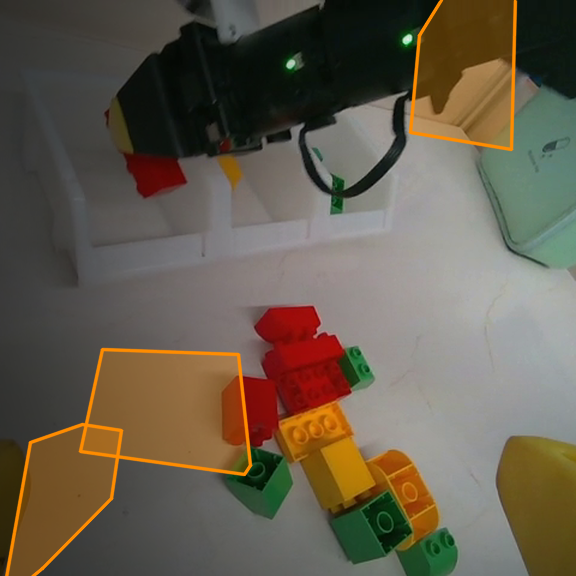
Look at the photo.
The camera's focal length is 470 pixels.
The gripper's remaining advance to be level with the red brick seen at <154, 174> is 263 mm.
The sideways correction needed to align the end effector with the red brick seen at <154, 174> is 73 mm to the left.
